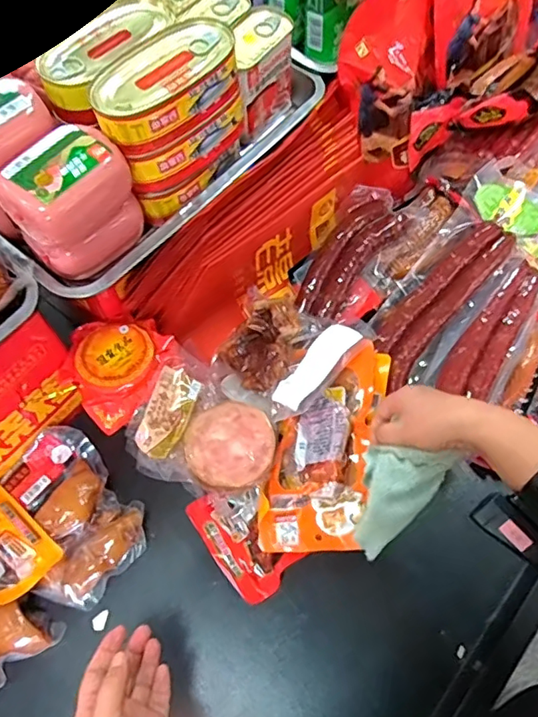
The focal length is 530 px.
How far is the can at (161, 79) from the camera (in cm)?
46.5
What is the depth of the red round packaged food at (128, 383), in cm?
58.0
